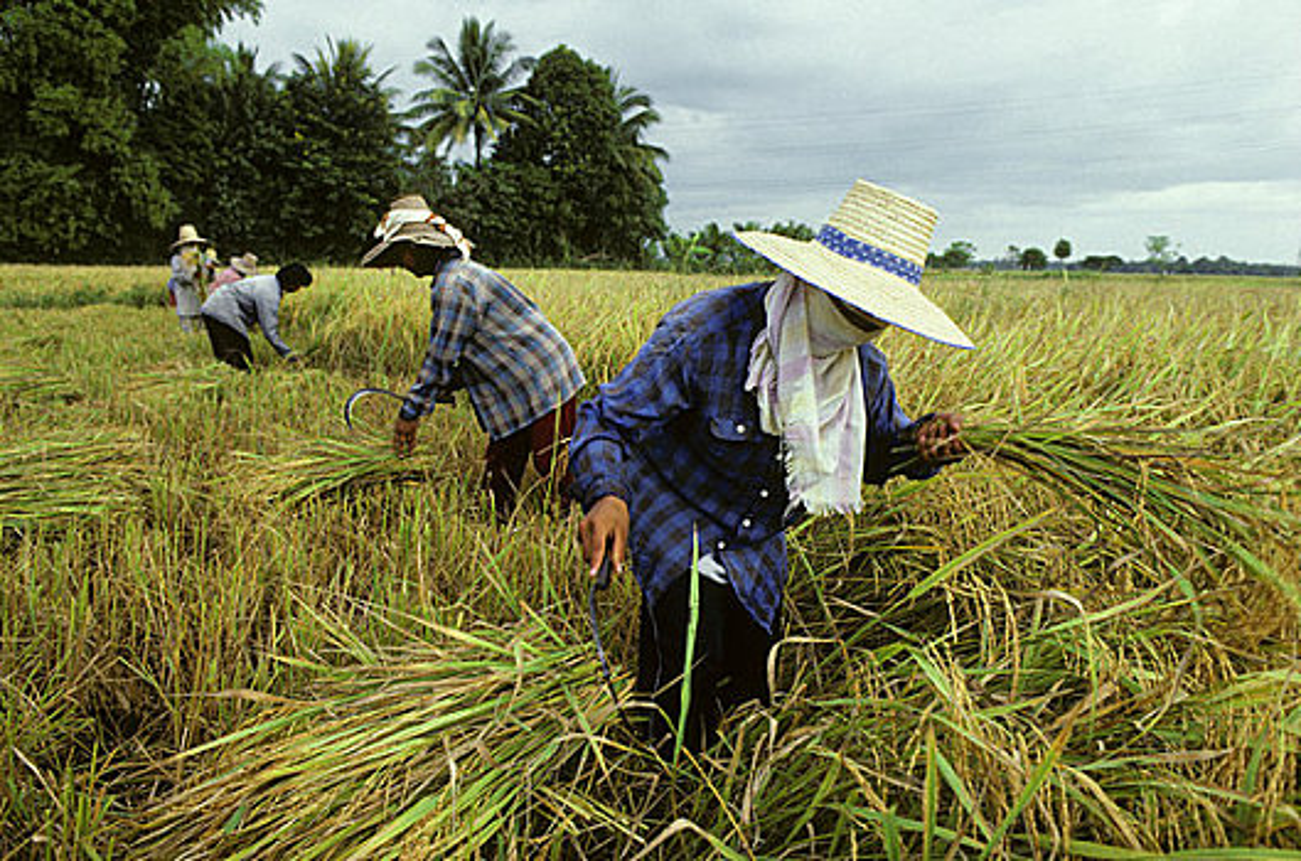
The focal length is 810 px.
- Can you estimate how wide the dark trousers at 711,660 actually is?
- 1.0 ft
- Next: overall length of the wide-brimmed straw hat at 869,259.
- 1.4 ft
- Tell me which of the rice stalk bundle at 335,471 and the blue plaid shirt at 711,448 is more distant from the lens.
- the rice stalk bundle
